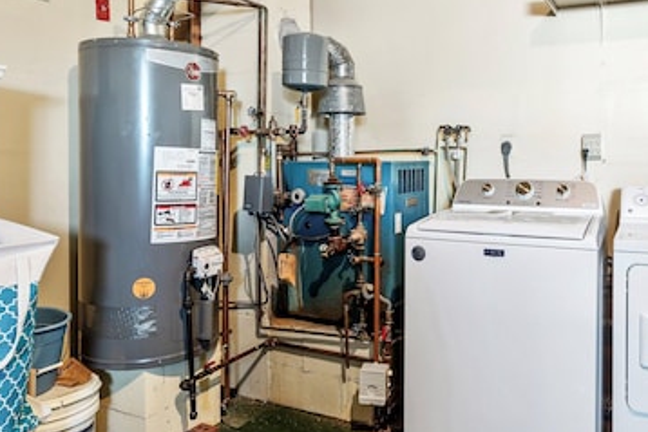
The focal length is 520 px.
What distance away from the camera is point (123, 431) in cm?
233

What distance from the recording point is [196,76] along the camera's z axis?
213 cm

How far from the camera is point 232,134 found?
2.67 m

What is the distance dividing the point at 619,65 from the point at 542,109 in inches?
15.9

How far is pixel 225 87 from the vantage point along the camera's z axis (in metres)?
2.80

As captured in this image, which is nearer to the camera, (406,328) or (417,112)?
(406,328)

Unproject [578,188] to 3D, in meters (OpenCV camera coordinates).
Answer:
(1.12, -0.12, 2.14)

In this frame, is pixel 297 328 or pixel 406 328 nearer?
pixel 406 328

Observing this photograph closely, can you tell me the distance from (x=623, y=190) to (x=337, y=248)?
1.28 metres

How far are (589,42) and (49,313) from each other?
98.0 inches

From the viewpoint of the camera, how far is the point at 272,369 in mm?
2810

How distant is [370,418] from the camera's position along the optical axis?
97.5 inches

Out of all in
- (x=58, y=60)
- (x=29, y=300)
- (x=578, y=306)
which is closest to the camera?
(x=29, y=300)

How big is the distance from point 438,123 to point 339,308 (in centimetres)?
109

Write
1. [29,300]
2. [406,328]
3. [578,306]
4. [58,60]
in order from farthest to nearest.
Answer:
1. [58,60]
2. [406,328]
3. [578,306]
4. [29,300]

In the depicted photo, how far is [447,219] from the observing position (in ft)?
6.85

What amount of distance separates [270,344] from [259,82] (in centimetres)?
133

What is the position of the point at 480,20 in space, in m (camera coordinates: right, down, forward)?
(0.82, -1.02, 2.54)

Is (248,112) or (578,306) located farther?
(248,112)

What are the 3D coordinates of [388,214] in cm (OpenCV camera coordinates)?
(30, -1, 236)

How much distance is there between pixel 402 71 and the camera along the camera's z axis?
9.26 feet

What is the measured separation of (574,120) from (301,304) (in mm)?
1601

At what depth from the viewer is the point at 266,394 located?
282 cm
